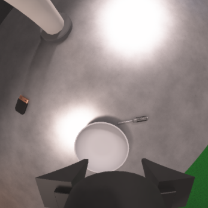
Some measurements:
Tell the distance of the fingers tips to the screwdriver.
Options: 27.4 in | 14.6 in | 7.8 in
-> 7.8 in
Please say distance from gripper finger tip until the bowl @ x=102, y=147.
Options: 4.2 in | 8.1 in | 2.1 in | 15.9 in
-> 8.1 in
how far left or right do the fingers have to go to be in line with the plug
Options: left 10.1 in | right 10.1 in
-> left 10.1 in
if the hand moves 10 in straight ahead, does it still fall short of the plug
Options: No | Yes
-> No
